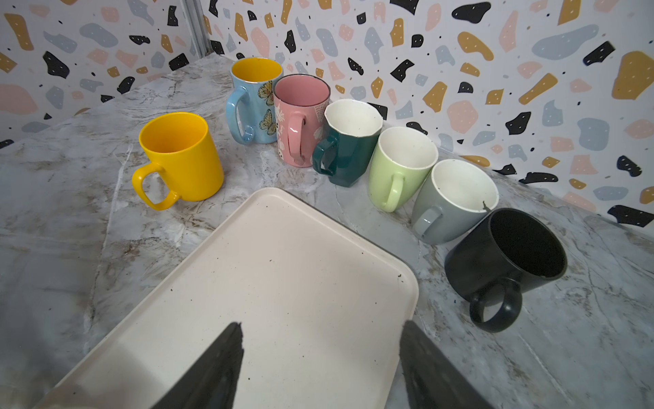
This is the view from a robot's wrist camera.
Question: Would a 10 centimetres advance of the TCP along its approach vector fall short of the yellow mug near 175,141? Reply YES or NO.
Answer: YES

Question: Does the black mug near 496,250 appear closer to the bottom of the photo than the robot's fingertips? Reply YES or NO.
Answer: NO

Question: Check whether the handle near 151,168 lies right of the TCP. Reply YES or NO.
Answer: NO

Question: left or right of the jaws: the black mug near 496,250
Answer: right

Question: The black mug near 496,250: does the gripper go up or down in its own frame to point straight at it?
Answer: down

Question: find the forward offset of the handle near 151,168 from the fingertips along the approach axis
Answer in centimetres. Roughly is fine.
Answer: about 21 centimetres

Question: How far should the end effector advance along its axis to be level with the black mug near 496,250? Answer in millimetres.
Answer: about 131 millimetres

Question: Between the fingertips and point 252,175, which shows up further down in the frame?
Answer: the fingertips

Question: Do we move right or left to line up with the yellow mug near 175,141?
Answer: left

